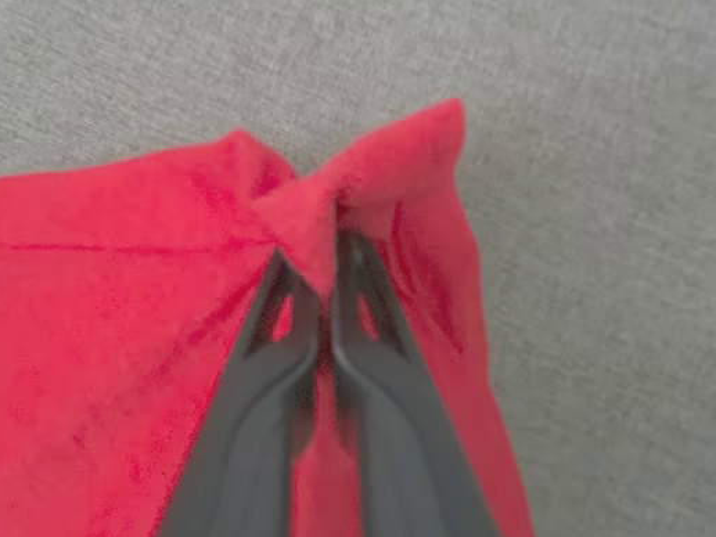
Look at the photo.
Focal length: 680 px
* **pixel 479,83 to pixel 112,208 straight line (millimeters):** 110
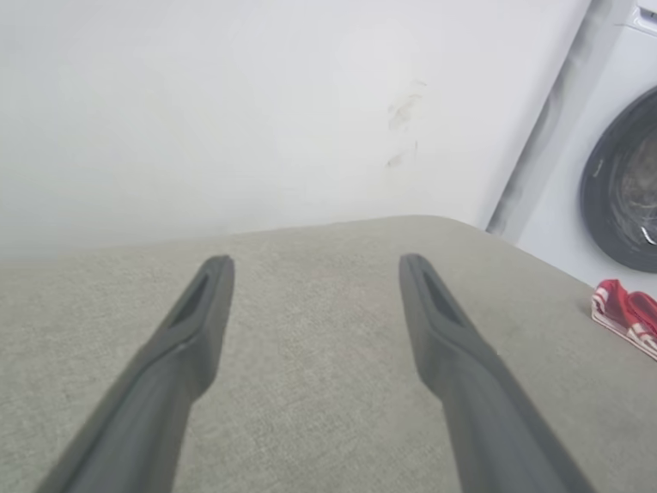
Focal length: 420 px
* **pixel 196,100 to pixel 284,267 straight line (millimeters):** 278
